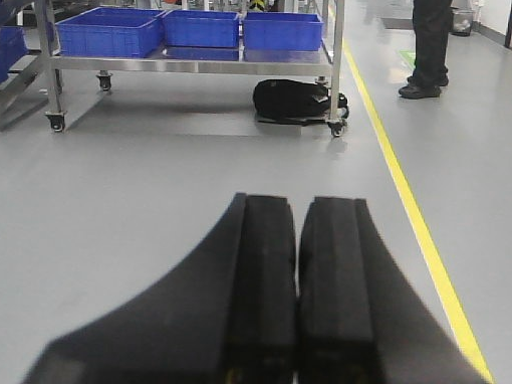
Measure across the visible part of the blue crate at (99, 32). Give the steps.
True size ≈ 52.4 cm
Endpoints: (58, 32), (163, 32)
Apparent size = 163 - 58 = 105 px
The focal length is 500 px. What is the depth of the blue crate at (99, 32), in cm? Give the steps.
Depth = focal length * true size / apparent size = 500 * 52.4 / 105 = 249.5 cm
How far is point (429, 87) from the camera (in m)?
3.243
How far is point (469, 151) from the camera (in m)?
2.462
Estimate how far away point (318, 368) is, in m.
0.075
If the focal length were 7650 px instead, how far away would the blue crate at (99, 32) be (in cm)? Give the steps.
Depth = focal length * true size / apparent size = 7650 * 52.4 / 105 = 3817.7 cm
